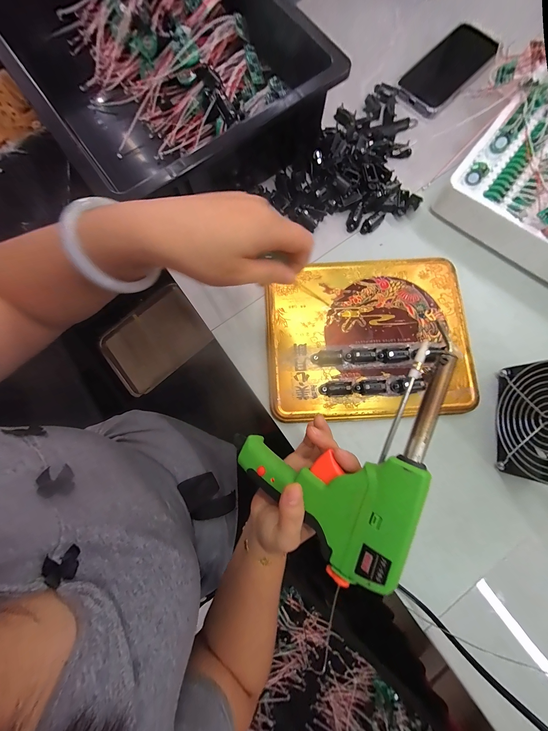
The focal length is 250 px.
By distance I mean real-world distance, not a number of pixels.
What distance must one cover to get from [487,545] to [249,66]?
61.7 centimetres

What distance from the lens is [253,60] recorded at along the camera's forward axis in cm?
31.0

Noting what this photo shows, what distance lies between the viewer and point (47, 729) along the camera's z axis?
126mm

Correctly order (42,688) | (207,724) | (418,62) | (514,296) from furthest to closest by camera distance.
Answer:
(418,62) > (514,296) > (207,724) > (42,688)

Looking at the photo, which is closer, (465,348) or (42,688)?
(42,688)

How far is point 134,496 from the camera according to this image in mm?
233

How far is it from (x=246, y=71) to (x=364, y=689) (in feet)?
3.514

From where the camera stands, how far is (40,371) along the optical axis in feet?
2.216

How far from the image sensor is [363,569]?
164 millimetres

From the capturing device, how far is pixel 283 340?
0.305 metres

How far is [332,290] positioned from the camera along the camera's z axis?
315mm

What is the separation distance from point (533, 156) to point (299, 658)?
94.3 cm

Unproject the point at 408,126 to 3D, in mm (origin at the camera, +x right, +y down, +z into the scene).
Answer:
(196, -347, 370)

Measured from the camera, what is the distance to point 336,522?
182 millimetres

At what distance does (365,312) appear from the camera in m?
0.310

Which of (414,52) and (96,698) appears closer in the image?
(96,698)

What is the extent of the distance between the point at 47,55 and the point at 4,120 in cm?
42.4

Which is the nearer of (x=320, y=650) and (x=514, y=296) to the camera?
(x=514, y=296)

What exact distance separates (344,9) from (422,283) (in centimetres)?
49.2

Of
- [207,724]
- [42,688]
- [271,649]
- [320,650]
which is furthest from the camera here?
[320,650]

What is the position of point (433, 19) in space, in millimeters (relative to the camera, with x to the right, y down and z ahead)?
(257, -557, 409)

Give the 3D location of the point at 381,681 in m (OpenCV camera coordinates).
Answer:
(0.221, 0.647, 0.521)

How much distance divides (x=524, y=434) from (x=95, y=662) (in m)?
0.390
